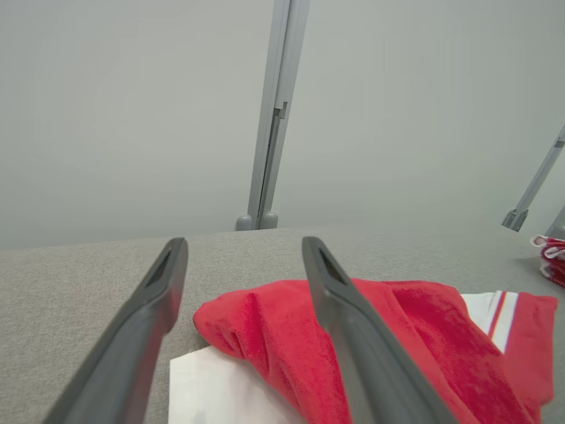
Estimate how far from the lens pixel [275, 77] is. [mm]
about 587 mm

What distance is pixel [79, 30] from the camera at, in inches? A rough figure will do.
about 17 in

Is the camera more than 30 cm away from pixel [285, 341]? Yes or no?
no

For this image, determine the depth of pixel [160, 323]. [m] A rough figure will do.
about 0.07 m

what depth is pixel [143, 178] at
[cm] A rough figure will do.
about 56 cm

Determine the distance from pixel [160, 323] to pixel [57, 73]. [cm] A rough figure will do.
about 55 cm

